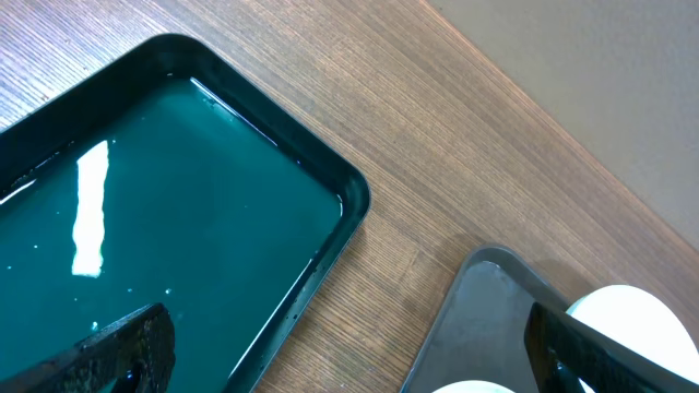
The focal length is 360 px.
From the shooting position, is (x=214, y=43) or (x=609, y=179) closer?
(x=214, y=43)

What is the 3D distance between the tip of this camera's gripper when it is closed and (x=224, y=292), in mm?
161

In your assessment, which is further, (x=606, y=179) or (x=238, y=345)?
(x=606, y=179)

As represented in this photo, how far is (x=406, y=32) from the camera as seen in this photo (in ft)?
1.297

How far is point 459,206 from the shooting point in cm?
34.0

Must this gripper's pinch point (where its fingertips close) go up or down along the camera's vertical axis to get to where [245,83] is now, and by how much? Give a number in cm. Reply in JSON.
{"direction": "up", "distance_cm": 11.4}

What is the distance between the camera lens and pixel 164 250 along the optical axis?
0.226m

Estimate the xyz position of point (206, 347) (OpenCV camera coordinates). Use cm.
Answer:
(-8.9, 9.3, 21.8)

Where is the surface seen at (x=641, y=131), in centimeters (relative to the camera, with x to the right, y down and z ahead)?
(34.0, -7.8, 41.0)

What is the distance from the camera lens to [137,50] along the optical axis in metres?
0.223

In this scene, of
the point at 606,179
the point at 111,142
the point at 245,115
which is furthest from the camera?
the point at 606,179

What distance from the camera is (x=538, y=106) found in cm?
44.7

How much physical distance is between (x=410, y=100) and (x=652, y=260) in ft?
1.206

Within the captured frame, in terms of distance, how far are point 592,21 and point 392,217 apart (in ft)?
0.949

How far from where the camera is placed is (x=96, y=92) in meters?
0.214

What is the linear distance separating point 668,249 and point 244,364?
53.7 centimetres

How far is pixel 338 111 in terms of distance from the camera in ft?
1.052

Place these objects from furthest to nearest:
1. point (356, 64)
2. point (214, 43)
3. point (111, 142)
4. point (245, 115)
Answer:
point (356, 64) → point (214, 43) → point (245, 115) → point (111, 142)

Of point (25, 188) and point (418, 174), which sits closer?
point (25, 188)

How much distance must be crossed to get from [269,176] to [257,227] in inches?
1.60

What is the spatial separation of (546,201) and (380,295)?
23.8cm

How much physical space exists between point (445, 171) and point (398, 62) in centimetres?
12.7

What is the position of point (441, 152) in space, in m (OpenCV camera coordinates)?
(0.091, -0.045, 0.354)

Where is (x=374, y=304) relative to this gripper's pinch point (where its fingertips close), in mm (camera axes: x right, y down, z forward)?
(19, 48, 179)

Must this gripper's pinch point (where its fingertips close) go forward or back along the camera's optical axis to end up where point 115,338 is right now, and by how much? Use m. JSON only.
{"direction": "back", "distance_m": 0.022}

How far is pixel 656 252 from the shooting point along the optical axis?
0.444 meters

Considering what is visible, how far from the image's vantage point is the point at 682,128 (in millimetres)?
385
